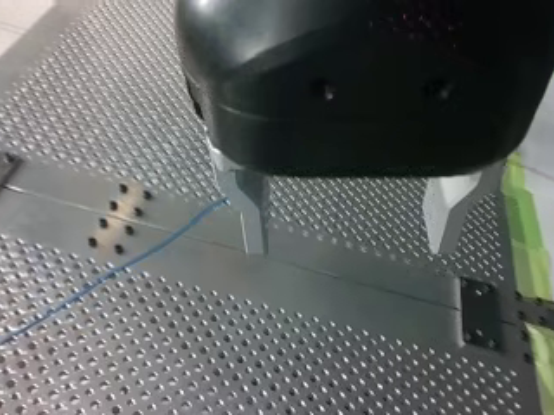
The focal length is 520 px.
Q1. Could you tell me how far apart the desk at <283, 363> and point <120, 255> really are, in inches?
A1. Approx. 9 in.

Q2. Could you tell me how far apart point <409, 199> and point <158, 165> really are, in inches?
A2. Approx. 14 in.

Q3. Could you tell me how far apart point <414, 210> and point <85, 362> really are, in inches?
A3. Approx. 19 in.

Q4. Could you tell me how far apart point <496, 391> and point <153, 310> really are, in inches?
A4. Approx. 15 in.

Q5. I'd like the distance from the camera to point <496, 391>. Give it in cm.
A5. Approx. 57 cm.

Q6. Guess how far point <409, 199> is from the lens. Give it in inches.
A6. Approx. 30 in.

